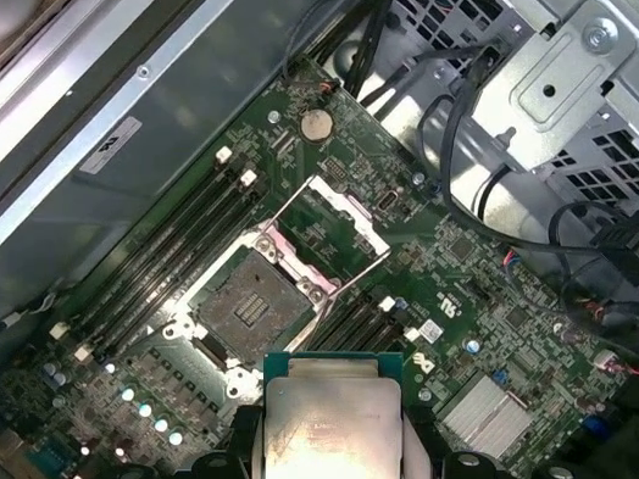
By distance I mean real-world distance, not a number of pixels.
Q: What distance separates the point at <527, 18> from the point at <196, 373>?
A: Best guess: 11 inches.
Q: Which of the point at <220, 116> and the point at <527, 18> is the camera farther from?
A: My answer is the point at <220, 116>.
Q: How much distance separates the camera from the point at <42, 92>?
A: Depth: 13 inches.
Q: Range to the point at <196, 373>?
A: It's about 12 inches away.
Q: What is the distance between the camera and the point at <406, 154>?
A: It's about 12 inches away.
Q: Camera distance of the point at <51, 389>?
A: Around 12 inches.
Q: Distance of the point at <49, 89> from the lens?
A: The depth is 13 inches.
